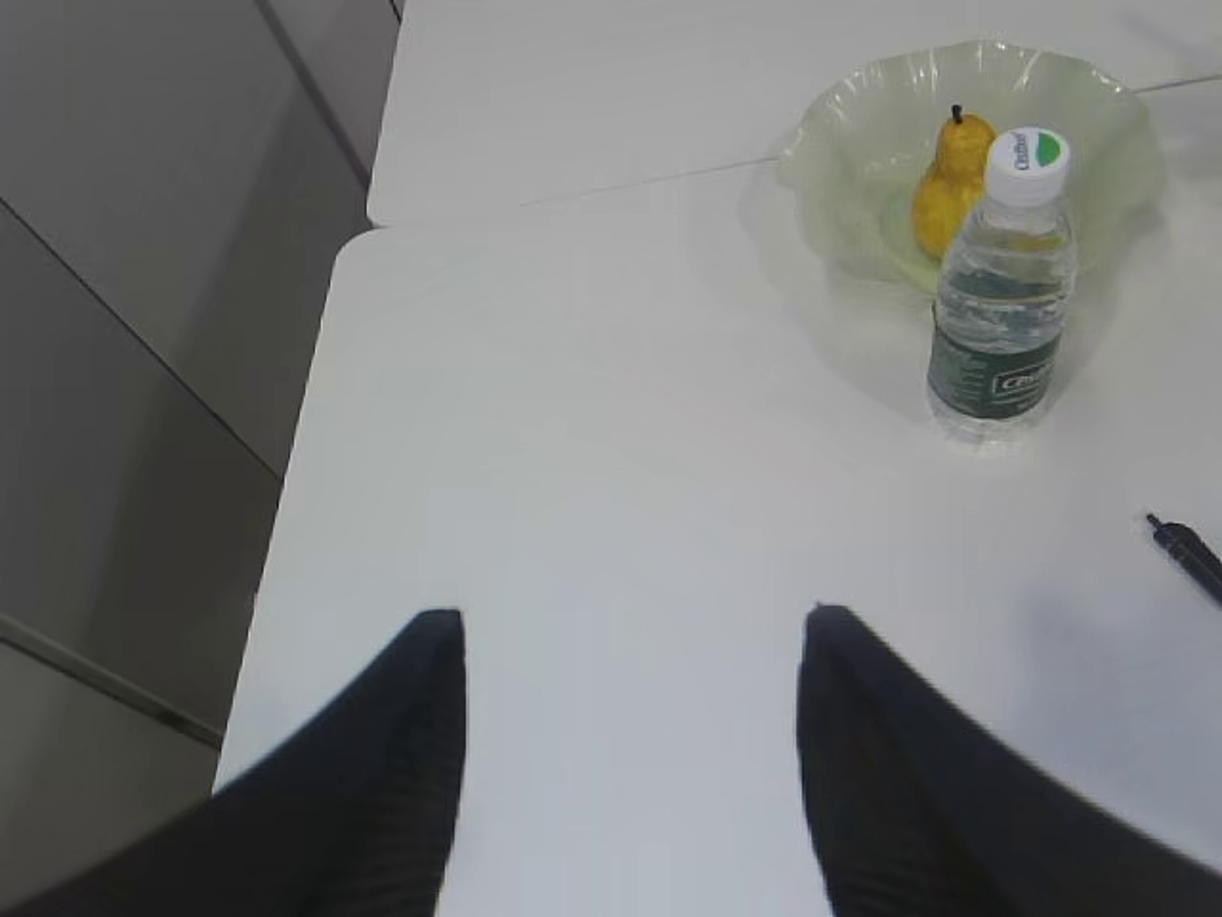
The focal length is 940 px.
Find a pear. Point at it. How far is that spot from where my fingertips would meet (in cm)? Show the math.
Where the fingertips would meet: pixel (630, 675), depth ≈ 12.0 cm
Pear: pixel (951, 186), depth ≈ 54.6 cm
Forward = object depth − fingertip depth = 54.6 − 12.0 = 42.6 cm
Right of the fingertips ≈ 19.4 cm
Down from the fingertips ≈ -17.1 cm
Distance = √(forward² + right² + down²) = √(42.6² + 19.4² + (-17.1)²) = 49.8 cm
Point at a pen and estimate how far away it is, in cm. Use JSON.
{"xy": [1177, 539], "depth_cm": 45.1}
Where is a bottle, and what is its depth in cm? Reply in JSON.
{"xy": [1012, 258], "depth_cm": 41.3}
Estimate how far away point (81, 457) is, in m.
0.984
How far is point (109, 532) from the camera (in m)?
1.010
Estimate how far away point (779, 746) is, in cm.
44.3
